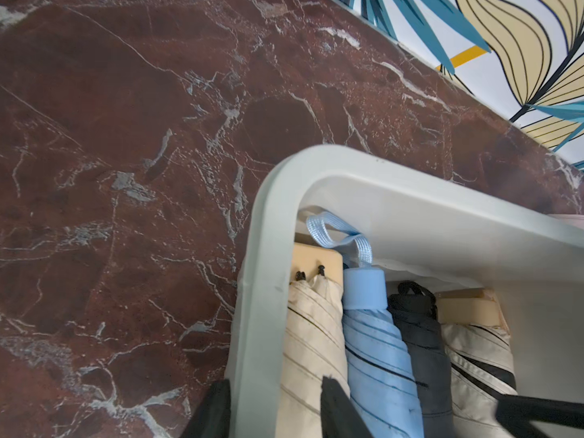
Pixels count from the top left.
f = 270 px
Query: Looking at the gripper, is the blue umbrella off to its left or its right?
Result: For the blue umbrella, it's right.
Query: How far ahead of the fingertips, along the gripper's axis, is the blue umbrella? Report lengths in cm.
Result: 3.7 cm ahead.
